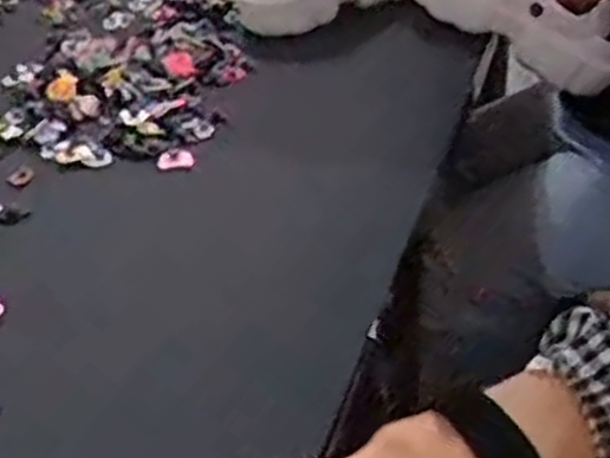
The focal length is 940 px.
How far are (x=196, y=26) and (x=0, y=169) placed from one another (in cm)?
35.2

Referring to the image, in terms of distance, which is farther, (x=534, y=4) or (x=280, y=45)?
(x=280, y=45)

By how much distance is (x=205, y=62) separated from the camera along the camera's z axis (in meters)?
0.987

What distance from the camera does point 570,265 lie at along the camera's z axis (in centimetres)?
111.7

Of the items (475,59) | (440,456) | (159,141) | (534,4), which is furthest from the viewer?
(475,59)

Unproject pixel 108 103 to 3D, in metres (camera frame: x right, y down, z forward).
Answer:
(-0.189, -0.120, 0.899)

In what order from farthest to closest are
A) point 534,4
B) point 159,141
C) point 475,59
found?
1. point 475,59
2. point 534,4
3. point 159,141

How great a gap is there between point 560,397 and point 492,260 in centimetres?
79.5

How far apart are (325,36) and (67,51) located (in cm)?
30.4

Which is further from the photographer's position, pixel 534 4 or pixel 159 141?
pixel 534 4

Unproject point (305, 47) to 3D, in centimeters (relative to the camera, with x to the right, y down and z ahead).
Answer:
(0.1, -21.7, 113.1)

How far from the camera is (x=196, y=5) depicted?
1153 millimetres

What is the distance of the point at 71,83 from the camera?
93.5 centimetres

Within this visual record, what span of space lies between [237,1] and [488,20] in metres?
0.288

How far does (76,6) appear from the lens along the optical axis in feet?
3.883

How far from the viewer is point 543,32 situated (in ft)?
3.332

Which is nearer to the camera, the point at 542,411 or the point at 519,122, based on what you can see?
the point at 542,411

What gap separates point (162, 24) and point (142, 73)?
174 mm

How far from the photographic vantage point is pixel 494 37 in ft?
3.422

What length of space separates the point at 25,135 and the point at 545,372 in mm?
599

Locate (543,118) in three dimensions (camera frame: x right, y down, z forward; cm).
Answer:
(29.1, -13.5, 116.7)

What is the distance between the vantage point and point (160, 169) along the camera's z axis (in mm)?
814

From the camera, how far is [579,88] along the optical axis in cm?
109.9
